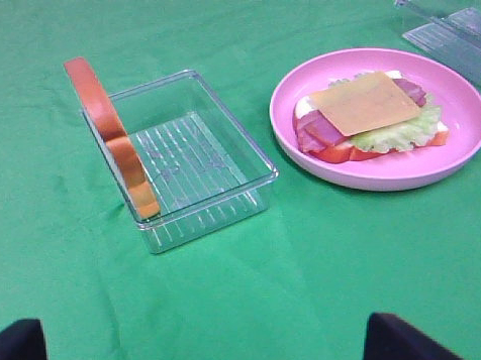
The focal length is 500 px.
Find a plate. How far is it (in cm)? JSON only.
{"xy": [414, 168], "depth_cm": 48.4}
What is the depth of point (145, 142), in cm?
54.8
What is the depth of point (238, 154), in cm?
49.8
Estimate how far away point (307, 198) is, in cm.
47.6
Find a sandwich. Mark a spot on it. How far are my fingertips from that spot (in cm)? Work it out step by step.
Where the fingertips would meet: pixel (202, 350), depth ≈ 12.1 cm
Sandwich: pixel (374, 115), depth ≈ 49.0 cm
Forward = object depth − fingertip depth = 49.0 − 12.1 = 36.9 cm
Right of the fingertips ≈ 16.7 cm
Down from the fingertips ≈ -13.4 cm
Total distance = √(forward² + right² + down²) = √(36.9² + 16.7² + (-13.4)²) = 42.7 cm
